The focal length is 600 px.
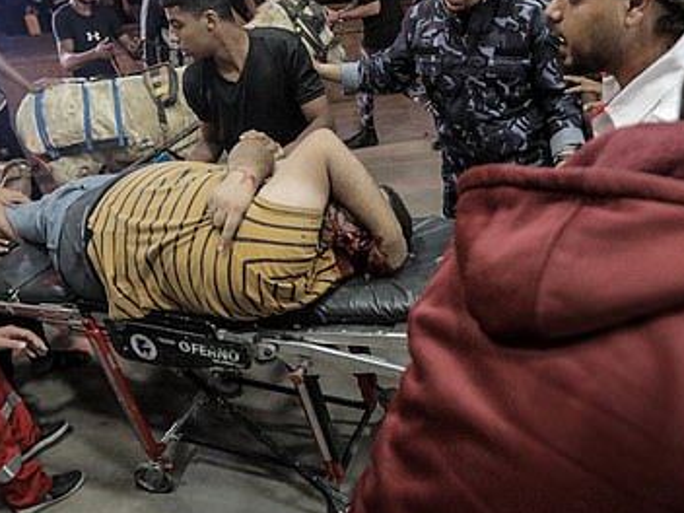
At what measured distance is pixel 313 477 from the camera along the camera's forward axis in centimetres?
236

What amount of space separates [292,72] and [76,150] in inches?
55.3

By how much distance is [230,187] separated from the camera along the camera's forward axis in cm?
203

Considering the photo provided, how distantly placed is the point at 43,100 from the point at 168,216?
1.82 metres

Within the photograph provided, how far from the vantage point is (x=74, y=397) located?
325 centimetres

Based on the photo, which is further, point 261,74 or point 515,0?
point 261,74

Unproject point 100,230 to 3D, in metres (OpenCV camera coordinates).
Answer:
(-0.89, -0.09, 2.19)

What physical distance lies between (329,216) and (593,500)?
5.09 ft

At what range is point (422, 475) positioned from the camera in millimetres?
777

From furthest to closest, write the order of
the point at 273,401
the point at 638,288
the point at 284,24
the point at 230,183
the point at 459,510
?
the point at 284,24 → the point at 273,401 → the point at 230,183 → the point at 459,510 → the point at 638,288

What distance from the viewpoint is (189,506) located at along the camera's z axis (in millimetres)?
2506

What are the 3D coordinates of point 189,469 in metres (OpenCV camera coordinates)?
(-0.70, 0.98, 2.68)

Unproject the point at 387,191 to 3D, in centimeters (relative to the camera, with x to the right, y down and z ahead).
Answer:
(17, -24, 223)

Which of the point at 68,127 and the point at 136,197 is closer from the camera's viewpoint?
the point at 136,197

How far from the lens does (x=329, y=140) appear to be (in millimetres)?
2013

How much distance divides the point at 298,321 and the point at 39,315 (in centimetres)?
114

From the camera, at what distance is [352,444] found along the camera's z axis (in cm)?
236

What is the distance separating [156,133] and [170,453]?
1801 mm

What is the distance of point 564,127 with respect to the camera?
2.40 metres

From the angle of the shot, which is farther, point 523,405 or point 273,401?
point 273,401

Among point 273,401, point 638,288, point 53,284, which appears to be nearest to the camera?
point 638,288

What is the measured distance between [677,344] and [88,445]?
295 cm

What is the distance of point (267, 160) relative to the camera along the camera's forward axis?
7.15 ft
